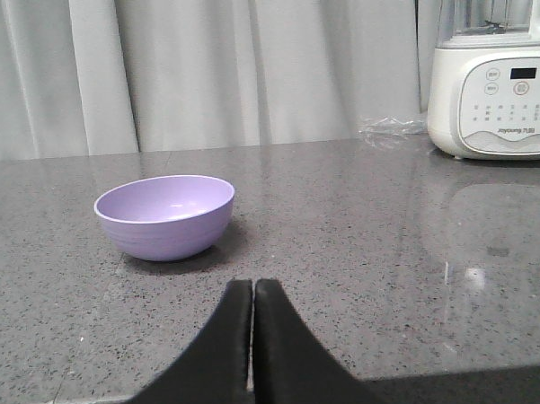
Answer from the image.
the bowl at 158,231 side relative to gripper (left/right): Left.
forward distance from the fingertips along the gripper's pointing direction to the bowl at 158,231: 24.0 centimetres.
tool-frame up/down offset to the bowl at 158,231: 8.6 centimetres down.
